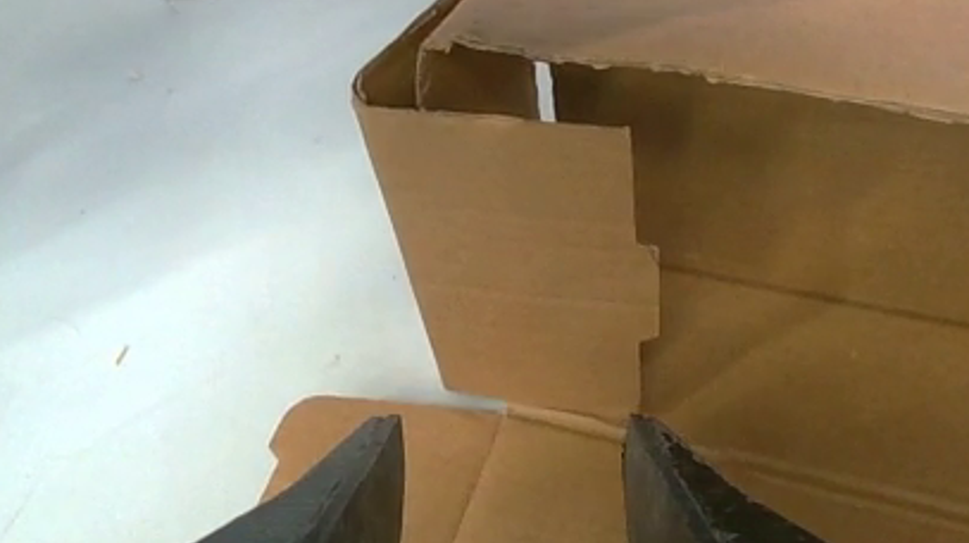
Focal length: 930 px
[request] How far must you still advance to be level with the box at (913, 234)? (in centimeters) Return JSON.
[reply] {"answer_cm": 6.2}
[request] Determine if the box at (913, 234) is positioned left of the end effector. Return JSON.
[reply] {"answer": false}
